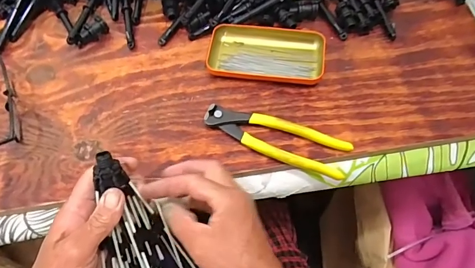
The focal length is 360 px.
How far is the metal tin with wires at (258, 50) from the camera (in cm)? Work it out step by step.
Edge pixels: (208, 48), (325, 59)
Actual span parallel to the image plane: about 14.9 cm
Apparent span = sqrt((325 - 208)^2 + (59 - 48)^2) = 118 px
Depth = focal length * actual span / apparent span = 360 * 14.9 / 118 = 45.5 cm
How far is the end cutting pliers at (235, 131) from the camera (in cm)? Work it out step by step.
Edge pixels: (209, 106), (350, 151)
Actual span parallel to the image plane: about 16.7 cm
Apparent span = sqrt((350 - 209)^2 + (151 - 106)^2) = 148 px
Depth = focal length * actual span / apparent span = 360 * 16.7 / 148 = 40.6 cm
